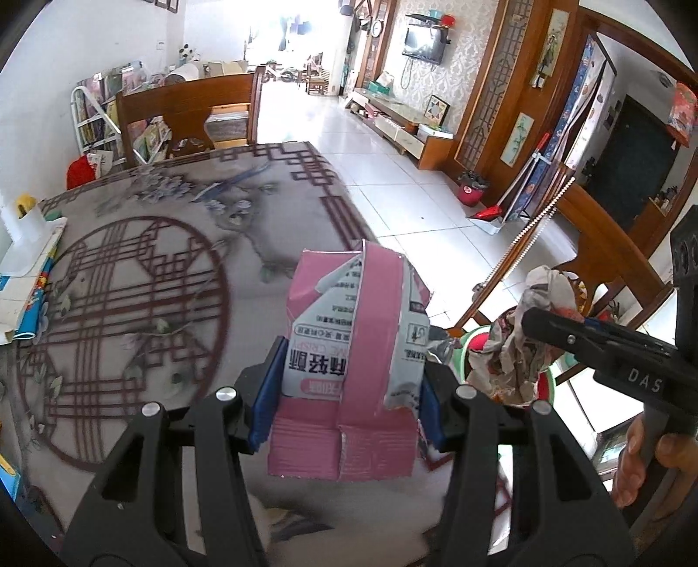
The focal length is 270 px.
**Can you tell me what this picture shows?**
A black gripper holds a pink and white packet over a patterned table in a home, while another gripper on the right holds a crumpled brown and white wad.

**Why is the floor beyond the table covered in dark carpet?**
It isn't carpeted; the floor has pale, shiny tiles.

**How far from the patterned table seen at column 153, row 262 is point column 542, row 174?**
~2.392 meters

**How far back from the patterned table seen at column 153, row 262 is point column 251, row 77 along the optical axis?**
~0.179 meters

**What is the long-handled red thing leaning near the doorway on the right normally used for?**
Sweeping or collecting dirt from the floor

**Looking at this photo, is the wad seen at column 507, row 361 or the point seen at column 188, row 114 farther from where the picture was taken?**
the point seen at column 188, row 114

